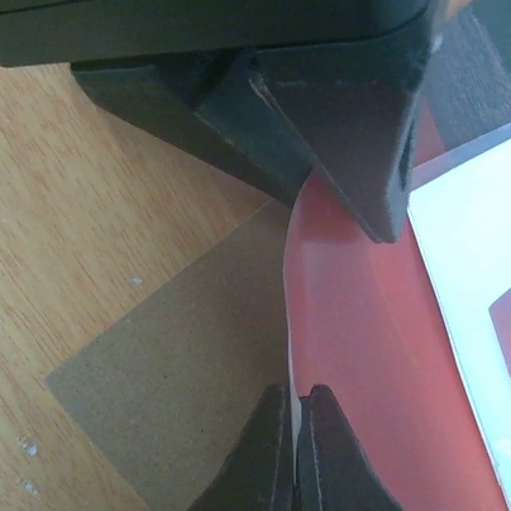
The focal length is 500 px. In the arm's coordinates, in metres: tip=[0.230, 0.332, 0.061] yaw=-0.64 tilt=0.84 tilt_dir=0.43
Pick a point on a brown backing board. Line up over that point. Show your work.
Brown backing board: pixel (172, 378)
Spot straight below the gripper: (216, 400)
Gap right in the image ≈ -0.012 m
Gap up in the image ≈ 0.006 m
Image right, in the arm's axes = (cos(yaw), sin(yaw)) = (cos(-0.64), sin(-0.64)) = (0.802, -0.597)
Image up, in the arm's axes = (-sin(yaw), cos(yaw)) = (0.597, 0.802)
Move = gap right * image right + gap up * image up = -0.012 * (0.802, -0.597) + 0.006 * (0.597, 0.802) = (-0.006, 0.012) m
Goal = tip + move = (0.230, 0.332) + (-0.006, 0.012) = (0.224, 0.344) m
Length of the move = sqrt((-0.006)^2 + 0.012^2) = 0.013 m
Lined up before the move (within 0.02 m)? 0.013 < 0.02, so yes
